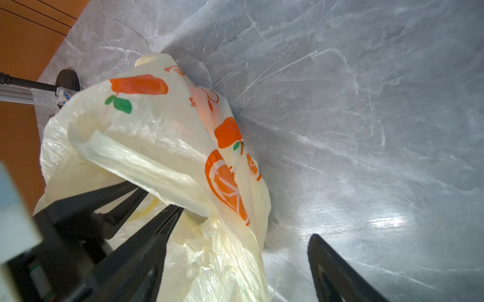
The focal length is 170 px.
The pale yellow plastic bag at <148, 129> sits, compared with the orange at <222, 184>, to the left in the photo.
the on-screen vertical direction for getting the pale yellow plastic bag at <148, 129> to the orange at <222, 184> is down
